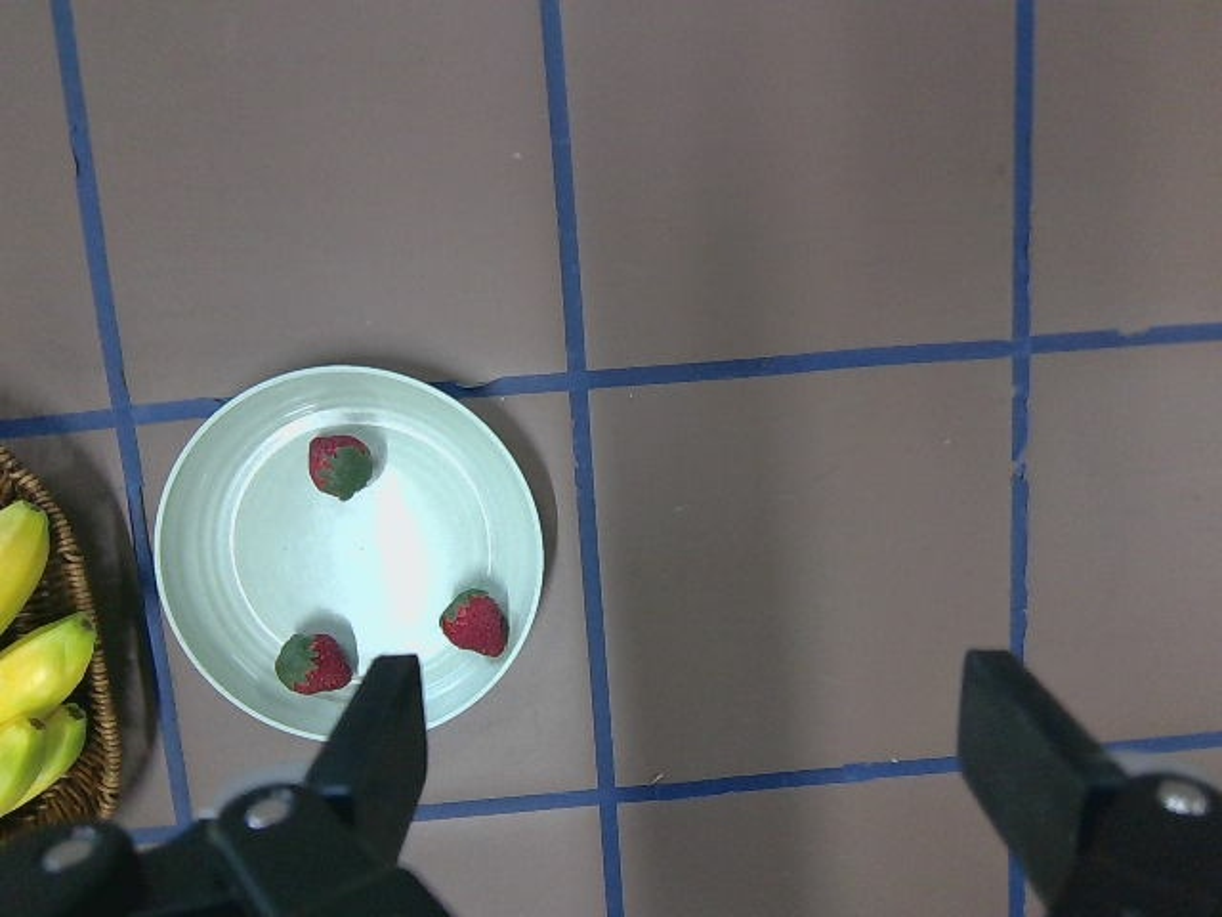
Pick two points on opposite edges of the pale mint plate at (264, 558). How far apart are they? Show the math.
Actual span: about 19.5 cm
Edge pixels: (157, 570), (539, 530)
Apparent span = sqrt((539 - 157)^2 + (570 - 530)^2) = 384 px
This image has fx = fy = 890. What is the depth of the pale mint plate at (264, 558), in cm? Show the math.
Distance = focal length * actual span / apparent span = 890 * 19.5 / 384 = 45.2 cm
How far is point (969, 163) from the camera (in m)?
0.461
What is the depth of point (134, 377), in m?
0.461
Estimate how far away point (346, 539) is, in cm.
47.3
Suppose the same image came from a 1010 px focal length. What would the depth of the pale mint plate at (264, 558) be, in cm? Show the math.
Distance = focal length * actual span / apparent span = 1010 * 19.5 / 384 = 51.3 cm
